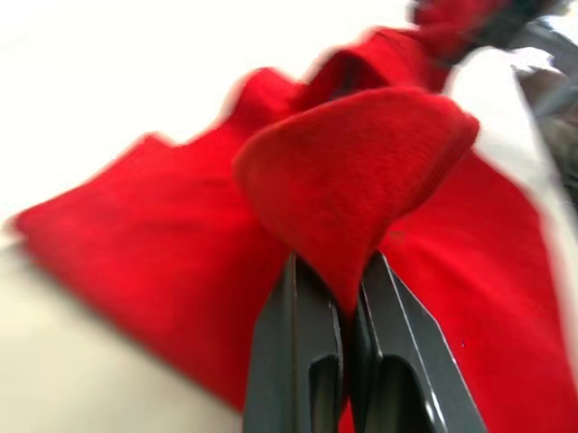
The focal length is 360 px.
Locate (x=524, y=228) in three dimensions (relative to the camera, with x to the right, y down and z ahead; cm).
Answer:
(14.4, 0.8, 21.5)

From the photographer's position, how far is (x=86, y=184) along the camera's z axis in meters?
0.15

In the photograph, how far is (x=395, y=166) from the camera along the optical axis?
69 millimetres

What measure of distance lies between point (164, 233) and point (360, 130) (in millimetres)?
88

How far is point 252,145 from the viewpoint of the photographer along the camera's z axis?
8.2 centimetres

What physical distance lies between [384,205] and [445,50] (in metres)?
0.20

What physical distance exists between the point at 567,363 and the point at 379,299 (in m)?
0.15

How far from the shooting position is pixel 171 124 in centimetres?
19.4

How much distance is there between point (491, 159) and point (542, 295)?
13.7 centimetres

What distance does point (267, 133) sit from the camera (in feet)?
0.26

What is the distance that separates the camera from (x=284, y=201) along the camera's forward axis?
2.94 inches

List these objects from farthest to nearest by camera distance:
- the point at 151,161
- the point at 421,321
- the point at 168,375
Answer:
the point at 151,161 > the point at 168,375 > the point at 421,321

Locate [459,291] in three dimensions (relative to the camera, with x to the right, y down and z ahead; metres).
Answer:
(0.079, 0.035, 0.163)

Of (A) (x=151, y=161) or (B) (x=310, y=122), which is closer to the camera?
(B) (x=310, y=122)

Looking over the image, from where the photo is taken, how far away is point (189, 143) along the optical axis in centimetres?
18.0

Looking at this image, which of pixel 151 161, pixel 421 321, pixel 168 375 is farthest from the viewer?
pixel 151 161

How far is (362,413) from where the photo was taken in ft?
0.21

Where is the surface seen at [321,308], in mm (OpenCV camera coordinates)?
(6, 16, 62)

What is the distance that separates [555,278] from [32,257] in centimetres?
25.1

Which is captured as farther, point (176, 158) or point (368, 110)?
point (176, 158)

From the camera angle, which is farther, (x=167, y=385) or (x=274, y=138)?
(x=167, y=385)

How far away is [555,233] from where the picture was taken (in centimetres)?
24.8

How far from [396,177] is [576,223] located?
27.9 centimetres
